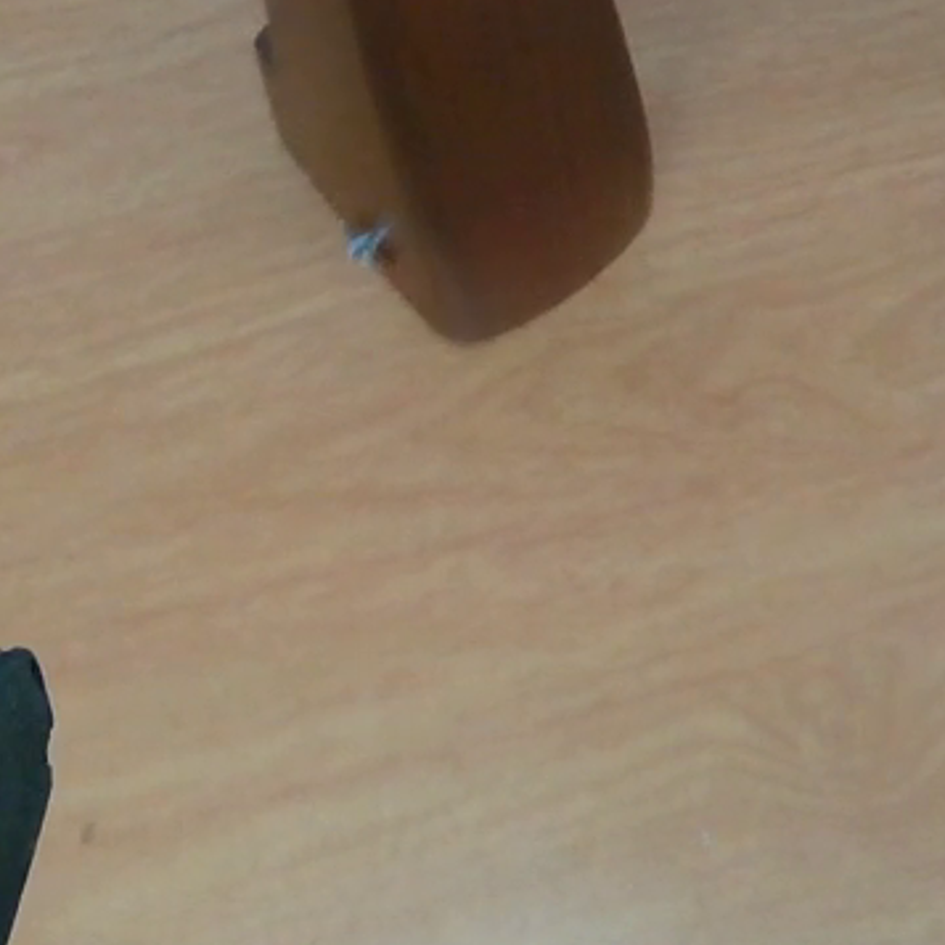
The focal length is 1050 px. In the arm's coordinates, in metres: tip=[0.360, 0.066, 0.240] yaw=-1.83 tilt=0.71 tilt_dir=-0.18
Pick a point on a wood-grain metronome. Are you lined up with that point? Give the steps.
Wood-grain metronome: at (443, 54)
Going straight down, the gripper lands at: (556, 640)
Offset right in the picture ≈ -0.019 m
Offset up in the picture ≈ 0.120 m
Picture right, in the arm's axes = (cos(yaw), sin(yaw)) = (cos(-1.83), sin(-1.83)) = (-0.256, -0.967)
Picture up, in the arm's axes = (-sin(yaw), cos(yaw)) = (0.967, -0.256)
Move = offset right · picture right + offset up · picture up = -0.019 · (-0.256, -0.967) + 0.120 · (0.967, -0.256) = (0.121, -0.012) m
Goal = tip + move = (0.360, 0.066) + (0.121, -0.012) = (0.481, 0.054) m
Length of the move = √(0.121² + (-0.012)²) = 0.122 m
Lined up (within 0.02 m)? 0.122 ≥ 0.02, so no
